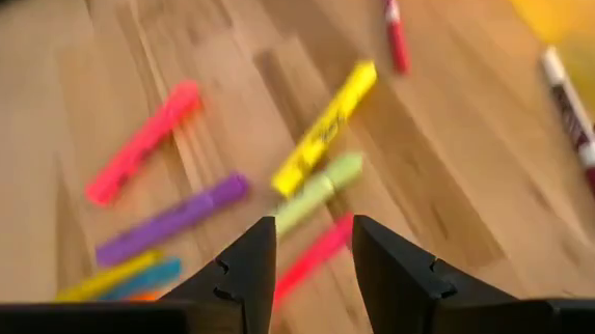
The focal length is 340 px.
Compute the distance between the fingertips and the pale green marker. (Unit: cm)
approx. 12.2 cm
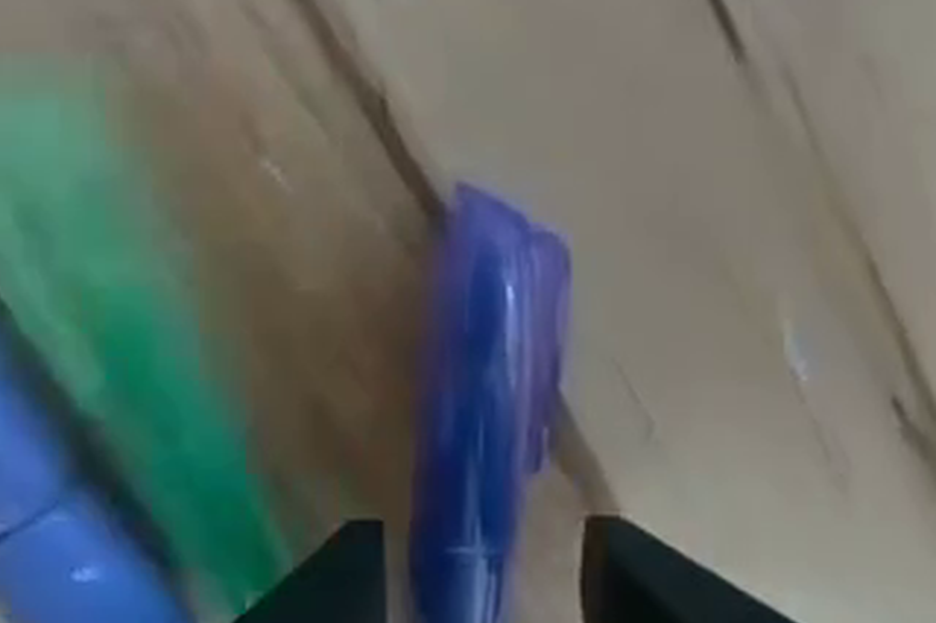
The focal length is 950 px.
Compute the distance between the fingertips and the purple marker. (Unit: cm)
approx. 1.0 cm
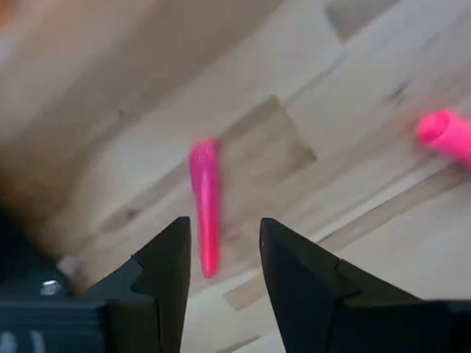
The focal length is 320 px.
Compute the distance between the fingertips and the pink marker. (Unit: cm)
approx. 7.5 cm
